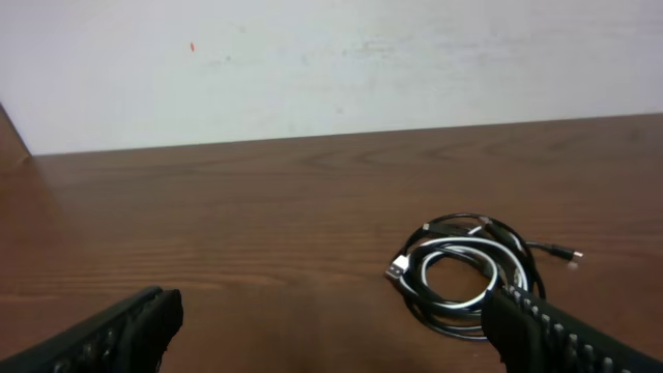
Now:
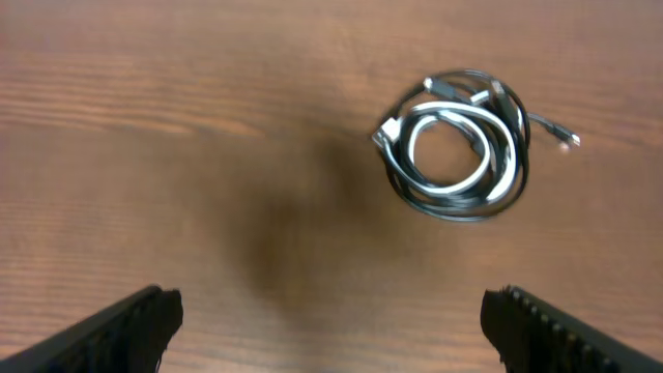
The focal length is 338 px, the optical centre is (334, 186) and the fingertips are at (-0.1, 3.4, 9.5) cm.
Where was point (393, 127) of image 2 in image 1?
[403, 261]
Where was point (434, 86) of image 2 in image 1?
[432, 227]
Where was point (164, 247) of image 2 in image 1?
out of view
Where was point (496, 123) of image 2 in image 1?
[496, 246]
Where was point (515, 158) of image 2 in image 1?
[524, 271]
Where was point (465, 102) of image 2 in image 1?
[463, 235]
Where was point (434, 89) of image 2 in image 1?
[433, 230]
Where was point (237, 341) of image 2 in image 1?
out of view
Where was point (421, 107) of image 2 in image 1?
[424, 244]
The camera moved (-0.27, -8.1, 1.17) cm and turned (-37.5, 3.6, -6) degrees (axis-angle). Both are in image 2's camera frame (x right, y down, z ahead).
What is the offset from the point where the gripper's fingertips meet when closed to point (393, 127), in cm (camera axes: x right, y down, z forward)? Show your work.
In image 1: (403, 261)
Lens distortion: small
With the camera's turn undone = (403, 261) rotated by (37.5, -3.6, 6) degrees = (388, 36)
Parallax in y = 36 − 127 = -91 px
Pixels from centre = 36 − 186 = -150 px
Depth = (focal length × move down − pixels from centre × move ahead) / parallax = (338 × (-8.1) − (-150) × 1.17) / (-91) = (-2737.8 − (-175.5)) / (-91) = -2562.3 / (-91) = 28.2 cm
Right of the camera = (x − centre x) × depth / focal length = (393 − 334) × 28.2 / 338 = 4.9 cm
Down from the camera = (y − centre y) × depth / focal length = (127 − 186) × 28.2 / 338 = -4.9 cm
From the fingertips = (right, down, depth) − fingertips = (4.9, -4.9, 28.2) − (-0.1, 3.4, 9.5) = (5.0, -8.3, 18.7) cm
Would closing now pinch that exact spot? no
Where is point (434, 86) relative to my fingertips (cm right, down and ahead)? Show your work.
In image 1: (432, 227)
Lens distortion: small
With the camera's turn undone = (432, 227) rotated by (37.5, -3.6, 6) degrees = (428, -1)
Parallax in y = -1 − 86 = -87 px
Pixels from centre = -1 − 186 = -187 px
Depth = (focal length × move down − pixels from centre × move ahead) / parallax = (338 × (-8.1) − (-187) × 1.17) / (-87) = (-2737.8 − (-218.79)) / (-87) = -2519.01 / (-87) = 29.0 cm
Right of the camera = (x − centre x) × depth / focal length = (434 − 334) × 29.0 / 338 = 8.6 cm
Down from the camera = (y − centre y) × depth / focal length = (86 − 186) × 29.0 / 338 = -8.6 cm
From the fingertips = (right, down, depth) − fingertips = (8.6, -8.6, 29.0) − (-0.1, 3.4, 9.5) = (8.7, -12.0, 19.5) cm
Would closing now pinch that exact spot? no
